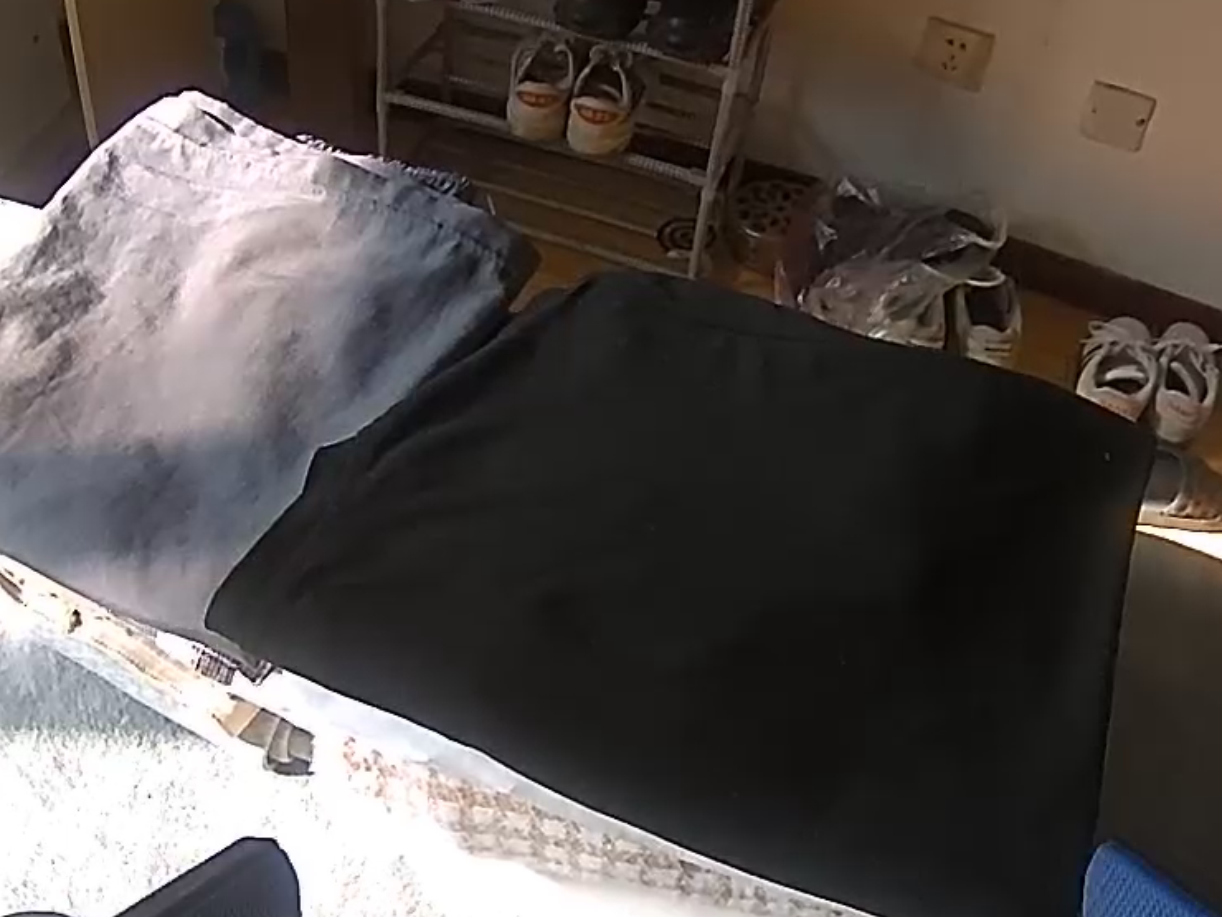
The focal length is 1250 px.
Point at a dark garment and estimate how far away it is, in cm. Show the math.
Pixel: (767, 580)
Edges: (334, 446), (1107, 696)
Apparent size = √((1107 − 334)² + (696 − 446)²) = 812 px
Real size ≈ 28.2 cm
Depth = focal length × real size ÷ apparent size = 1250 × 28.2 ÷ 812 = 43.4 cm
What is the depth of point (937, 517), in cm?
43.1
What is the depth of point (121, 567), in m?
0.441
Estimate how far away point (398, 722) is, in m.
0.385
